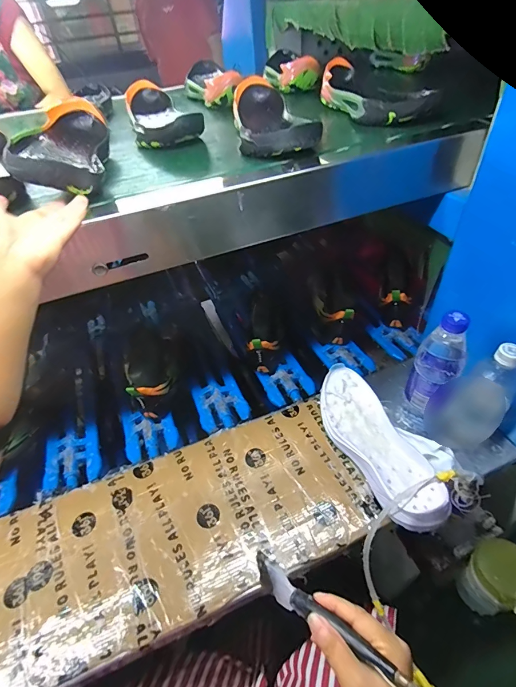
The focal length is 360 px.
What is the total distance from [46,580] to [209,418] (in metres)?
0.34

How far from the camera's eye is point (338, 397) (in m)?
0.63

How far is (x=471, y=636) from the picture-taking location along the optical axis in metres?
1.04

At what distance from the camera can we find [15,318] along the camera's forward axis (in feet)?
0.96

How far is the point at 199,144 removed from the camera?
0.58 metres

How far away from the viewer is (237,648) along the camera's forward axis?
24.34 inches

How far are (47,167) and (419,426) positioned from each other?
0.63 m

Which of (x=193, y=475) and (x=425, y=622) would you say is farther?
(x=425, y=622)

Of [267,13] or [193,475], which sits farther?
[267,13]

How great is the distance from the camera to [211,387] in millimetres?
749

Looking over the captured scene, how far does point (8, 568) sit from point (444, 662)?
121.0 centimetres

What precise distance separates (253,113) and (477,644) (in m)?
1.45

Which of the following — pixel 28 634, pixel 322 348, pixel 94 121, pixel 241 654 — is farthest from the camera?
pixel 322 348

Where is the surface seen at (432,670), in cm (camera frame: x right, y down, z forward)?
(51.4, 96.5, 106.8)

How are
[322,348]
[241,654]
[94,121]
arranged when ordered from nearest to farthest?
[94,121] → [241,654] → [322,348]

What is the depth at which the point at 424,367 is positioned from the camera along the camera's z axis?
0.54 metres

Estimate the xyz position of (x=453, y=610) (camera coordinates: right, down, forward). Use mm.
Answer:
(601, 821, 1112)

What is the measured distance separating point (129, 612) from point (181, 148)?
659 mm

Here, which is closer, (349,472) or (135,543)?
(135,543)

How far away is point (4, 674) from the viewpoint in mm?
424

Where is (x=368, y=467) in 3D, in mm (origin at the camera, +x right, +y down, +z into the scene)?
(167, 187, 546)

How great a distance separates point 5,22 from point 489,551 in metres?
1.70

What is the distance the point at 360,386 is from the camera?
0.64 m
